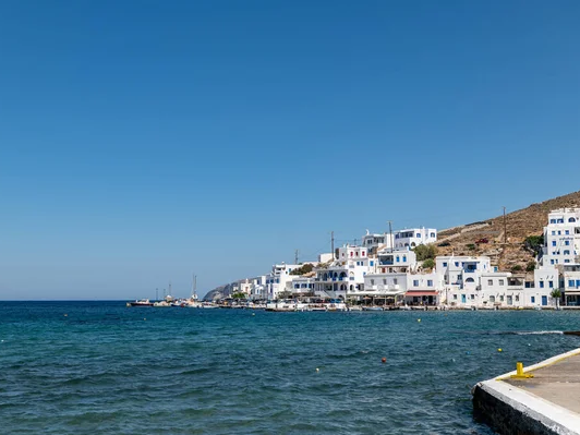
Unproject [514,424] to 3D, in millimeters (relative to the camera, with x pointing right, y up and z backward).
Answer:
(5415, -5013, -15171)

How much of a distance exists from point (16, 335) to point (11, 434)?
1656 inches

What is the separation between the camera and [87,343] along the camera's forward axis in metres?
45.2

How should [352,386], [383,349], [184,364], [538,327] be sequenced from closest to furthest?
[352,386] → [184,364] → [383,349] → [538,327]

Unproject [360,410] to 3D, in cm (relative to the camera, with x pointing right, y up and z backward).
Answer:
(232, -637, -2060)

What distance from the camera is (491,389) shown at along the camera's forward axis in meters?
17.7

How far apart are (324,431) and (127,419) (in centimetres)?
618

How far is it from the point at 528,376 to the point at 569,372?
2085 millimetres

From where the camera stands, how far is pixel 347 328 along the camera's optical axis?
203 ft

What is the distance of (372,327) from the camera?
208 feet

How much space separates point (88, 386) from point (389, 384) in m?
12.3

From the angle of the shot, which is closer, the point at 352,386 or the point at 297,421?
the point at 297,421

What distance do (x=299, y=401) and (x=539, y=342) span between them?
25879 millimetres

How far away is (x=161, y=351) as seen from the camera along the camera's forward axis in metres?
39.4

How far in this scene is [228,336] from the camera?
52.6 metres

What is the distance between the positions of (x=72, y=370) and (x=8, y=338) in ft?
81.9

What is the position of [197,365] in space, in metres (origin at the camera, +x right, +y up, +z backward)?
(-4.74, -7.63, -31.89)

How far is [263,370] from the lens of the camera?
30290 millimetres

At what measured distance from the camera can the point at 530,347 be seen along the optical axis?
39199mm

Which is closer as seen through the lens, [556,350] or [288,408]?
[288,408]

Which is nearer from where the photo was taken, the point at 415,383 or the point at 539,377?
the point at 539,377

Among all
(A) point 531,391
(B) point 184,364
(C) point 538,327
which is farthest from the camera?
(C) point 538,327

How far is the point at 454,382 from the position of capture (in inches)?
1028
